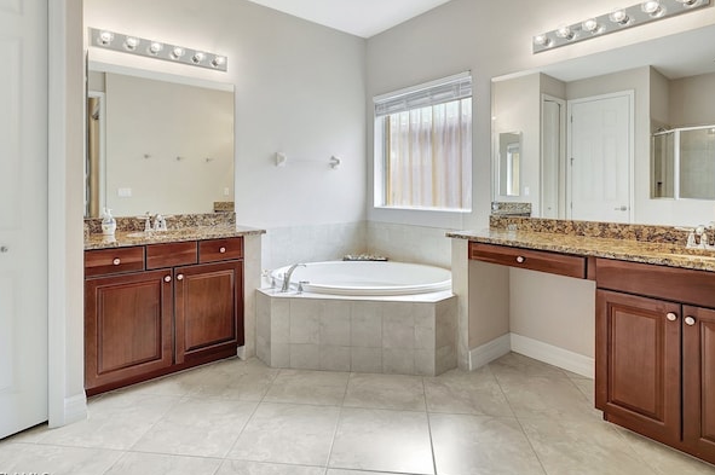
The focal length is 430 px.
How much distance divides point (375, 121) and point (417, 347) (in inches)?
95.4

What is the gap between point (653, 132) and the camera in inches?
94.3

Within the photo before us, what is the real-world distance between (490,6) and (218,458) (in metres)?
3.39

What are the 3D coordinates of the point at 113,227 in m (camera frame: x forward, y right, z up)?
(2.76, -1.58, 0.06)

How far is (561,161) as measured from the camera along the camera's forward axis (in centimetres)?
282

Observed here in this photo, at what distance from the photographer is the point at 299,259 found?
12.9 feet

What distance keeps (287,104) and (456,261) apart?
2063 mm

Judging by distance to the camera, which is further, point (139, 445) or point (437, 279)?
point (437, 279)

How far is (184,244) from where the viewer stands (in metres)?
2.70

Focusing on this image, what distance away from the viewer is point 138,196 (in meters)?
3.04

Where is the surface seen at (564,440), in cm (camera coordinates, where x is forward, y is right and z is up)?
(203, 97, -95)

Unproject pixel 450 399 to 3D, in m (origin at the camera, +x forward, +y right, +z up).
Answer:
(2.44, 0.53, -0.91)

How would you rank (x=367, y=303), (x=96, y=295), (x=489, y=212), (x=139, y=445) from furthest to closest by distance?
(x=489, y=212) → (x=367, y=303) → (x=96, y=295) → (x=139, y=445)

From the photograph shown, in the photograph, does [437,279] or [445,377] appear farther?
[437,279]

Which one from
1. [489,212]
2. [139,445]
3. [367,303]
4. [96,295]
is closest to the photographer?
[139,445]

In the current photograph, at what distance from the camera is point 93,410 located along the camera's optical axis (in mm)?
2281

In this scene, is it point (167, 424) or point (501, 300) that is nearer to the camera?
point (167, 424)

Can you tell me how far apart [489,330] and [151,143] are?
108 inches

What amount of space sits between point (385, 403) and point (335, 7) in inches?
122

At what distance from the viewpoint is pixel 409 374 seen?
277cm

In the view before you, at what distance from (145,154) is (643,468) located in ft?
11.0

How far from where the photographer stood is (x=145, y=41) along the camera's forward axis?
9.89 ft

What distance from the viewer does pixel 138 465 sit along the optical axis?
182cm
